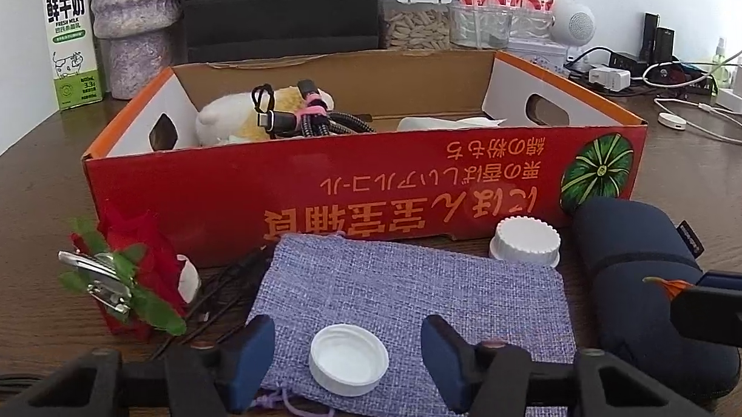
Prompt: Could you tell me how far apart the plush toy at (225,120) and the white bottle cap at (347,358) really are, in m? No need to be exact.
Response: about 0.24 m

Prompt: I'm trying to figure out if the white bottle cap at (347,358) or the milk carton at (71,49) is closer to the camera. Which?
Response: the white bottle cap

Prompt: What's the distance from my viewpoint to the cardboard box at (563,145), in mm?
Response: about 234 mm

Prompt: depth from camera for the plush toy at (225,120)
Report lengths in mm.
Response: about 341 mm

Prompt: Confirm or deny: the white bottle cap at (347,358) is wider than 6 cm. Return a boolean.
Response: false

